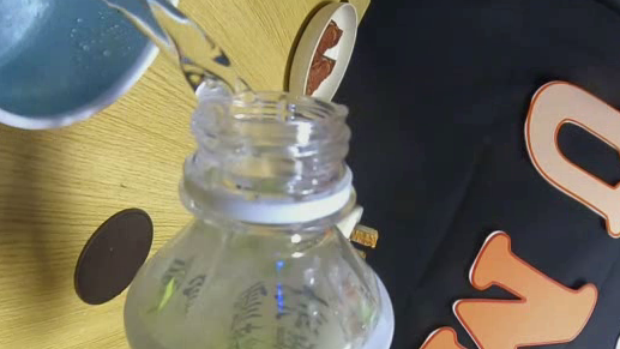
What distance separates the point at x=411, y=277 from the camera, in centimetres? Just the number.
67.7
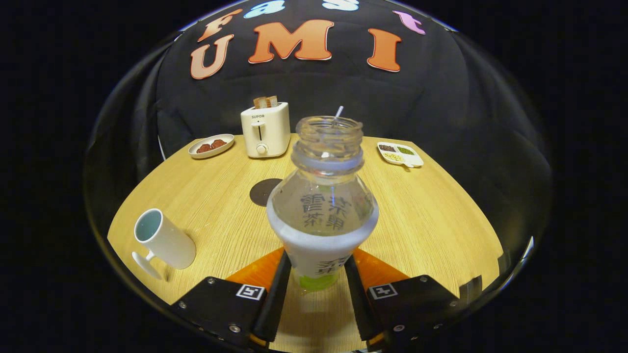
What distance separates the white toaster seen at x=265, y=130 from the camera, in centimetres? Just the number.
40.2
